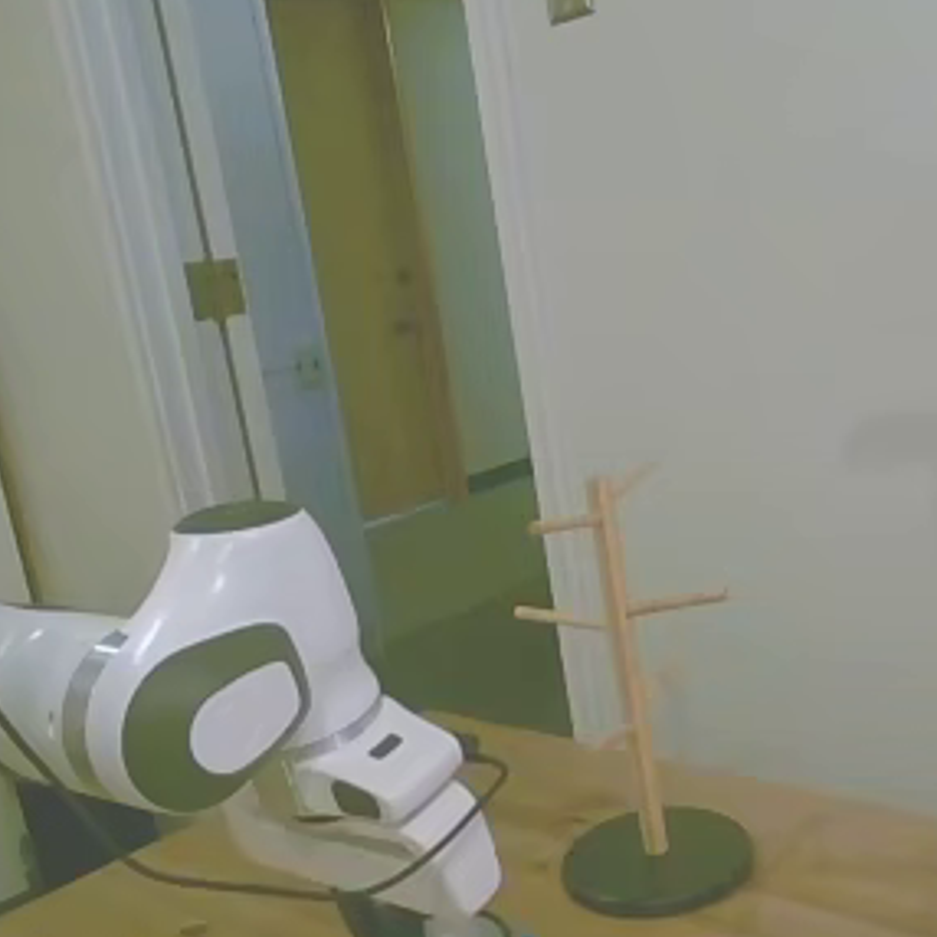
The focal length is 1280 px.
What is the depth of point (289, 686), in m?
0.670
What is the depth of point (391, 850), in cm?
75.2
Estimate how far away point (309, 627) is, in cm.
69.6
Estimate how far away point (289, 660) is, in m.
0.669
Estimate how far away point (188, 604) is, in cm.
65.2
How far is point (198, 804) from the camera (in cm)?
64.2
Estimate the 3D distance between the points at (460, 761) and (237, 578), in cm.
16.8
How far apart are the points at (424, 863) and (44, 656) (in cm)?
23.4
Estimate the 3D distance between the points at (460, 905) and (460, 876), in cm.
1.9
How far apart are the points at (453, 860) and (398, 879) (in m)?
0.053
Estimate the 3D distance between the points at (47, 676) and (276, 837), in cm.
20.8
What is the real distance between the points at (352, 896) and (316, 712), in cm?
15.9
